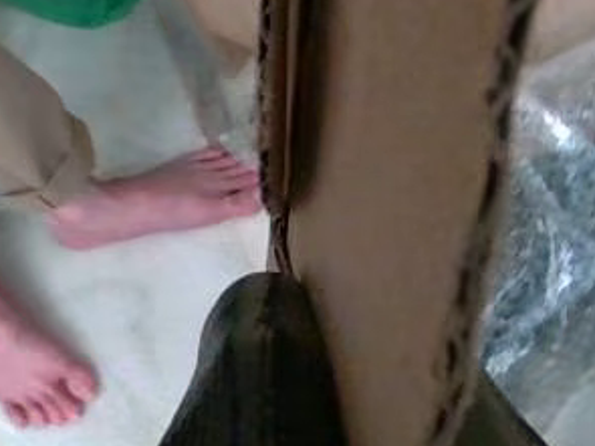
**How far off is the surface at (75, 430) from whoever took this picture? In millimetres, please.**
770 millimeters

**Camera-to-surface at (543, 45) range? In millimetres, please.**
485 millimeters

**How far away from the viewer does the surface at (138, 184) sit? In millimetres, please.**
787 millimeters

**Tell which is farther away: the surface at (545, 325) or the surface at (212, 142).**
the surface at (212, 142)

**The surface at (301, 364) or the surface at (547, 35), farther from camera?**
the surface at (547, 35)

